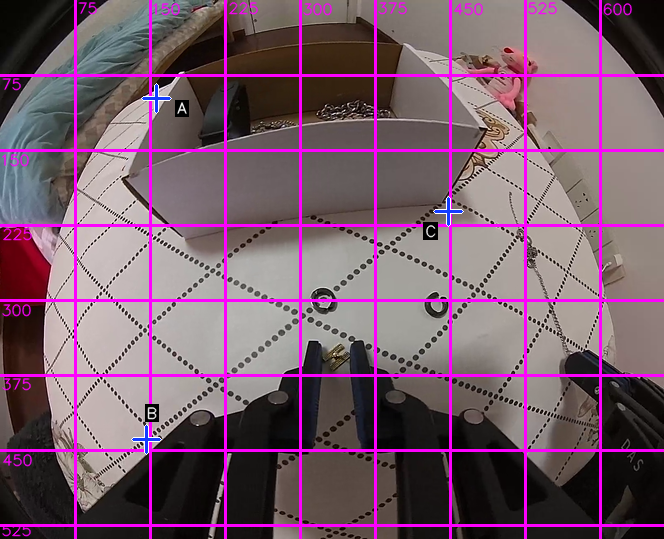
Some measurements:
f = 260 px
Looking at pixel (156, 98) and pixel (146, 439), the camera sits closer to pixel (146, 439).
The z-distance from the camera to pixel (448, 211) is 6.2 in.
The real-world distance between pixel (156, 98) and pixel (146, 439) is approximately 15.9 in.
